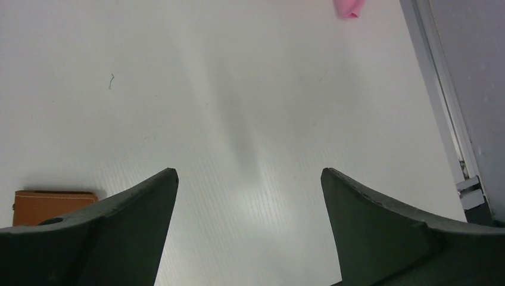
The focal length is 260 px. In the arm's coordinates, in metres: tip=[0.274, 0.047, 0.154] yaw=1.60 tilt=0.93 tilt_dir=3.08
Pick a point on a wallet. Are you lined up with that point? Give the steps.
Wallet: pixel (39, 205)
Going straight down, the gripper lands at: (234, 163)
Gap right in the picture ≈ -0.196 m
Gap up in the picture ≈ -0.040 m
Picture right, in the arm's axes = (cos(yaw), sin(yaw)) = (cos(1.60), sin(1.60)) = (-0.029, 1.000)
Picture up, in the arm's axes = (-sin(yaw), cos(yaw)) = (-1.000, -0.029)
Move = gap right * picture right + gap up * picture up = -0.196 * (-0.029, 1.000) + (-0.040) * (-1.000, -0.029) = (0.046, -0.195) m
New position = tip + move = (0.274, 0.047) + (0.046, -0.195) = (0.320, -0.148) m
Distance to move = sqrt(0.046^2 + (-0.195)^2) = 0.200 m
Lined up (within 0.02 m)? 0.200 >= 0.02, so no
